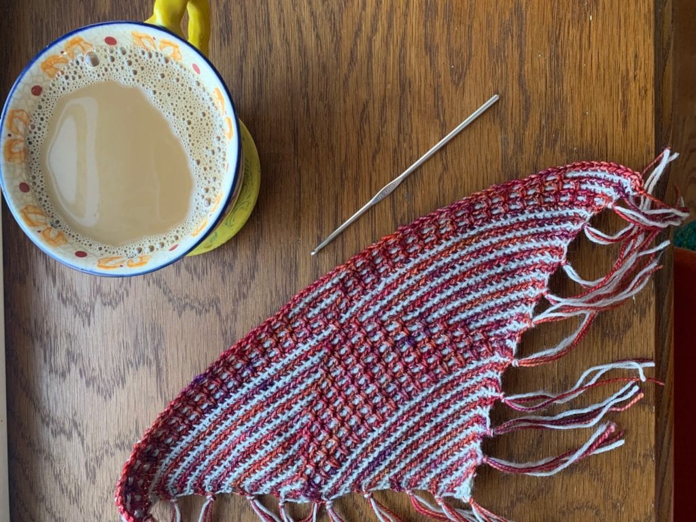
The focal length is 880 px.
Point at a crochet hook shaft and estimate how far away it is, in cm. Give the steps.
Position in the image: (406, 173)
Edges: (312, 254), (497, 95)
Span in the image = sqrt((497 - 312)^2 + (254 - 95)^2) = 244 px
Actual span: about 11.7 cm
Distance = focal length * actual span / span in the image = 880 * 11.7 / 244 = 42.2 cm
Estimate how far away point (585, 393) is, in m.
0.418
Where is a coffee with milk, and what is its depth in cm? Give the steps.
Position in the image: (124, 150)
Edges: (116, 48), (135, 255)
Span in the image = sqrt((135 - 116)^2 + (255 - 48)^2) = 208 px
Actual span: about 8.9 cm
Distance = focal length * actual span / span in the image = 880 * 8.9 / 208 = 37.7 cm
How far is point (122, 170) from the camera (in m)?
0.376
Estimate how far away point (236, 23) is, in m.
0.430
